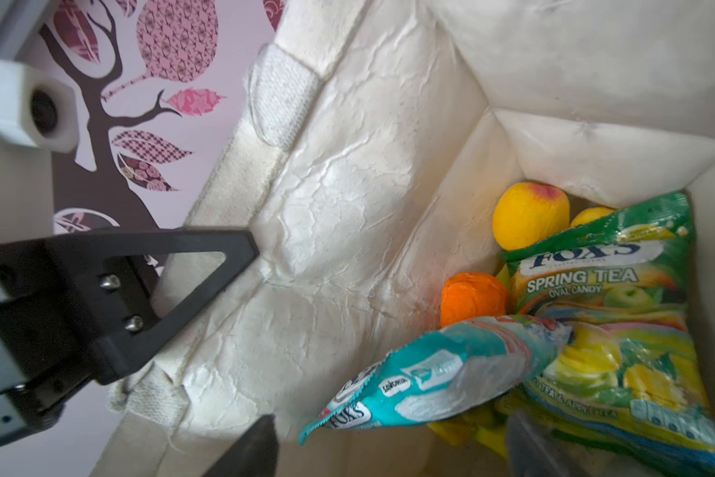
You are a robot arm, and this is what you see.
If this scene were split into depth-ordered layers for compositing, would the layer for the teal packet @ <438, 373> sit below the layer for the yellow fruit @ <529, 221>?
No
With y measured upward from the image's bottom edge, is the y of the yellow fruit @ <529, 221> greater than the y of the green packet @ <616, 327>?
Yes
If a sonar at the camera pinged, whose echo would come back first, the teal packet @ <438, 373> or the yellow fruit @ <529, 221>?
The teal packet
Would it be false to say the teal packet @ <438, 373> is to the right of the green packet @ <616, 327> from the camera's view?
Yes
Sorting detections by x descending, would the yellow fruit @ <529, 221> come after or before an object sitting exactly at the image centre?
Before
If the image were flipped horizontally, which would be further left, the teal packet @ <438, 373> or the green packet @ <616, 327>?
The green packet
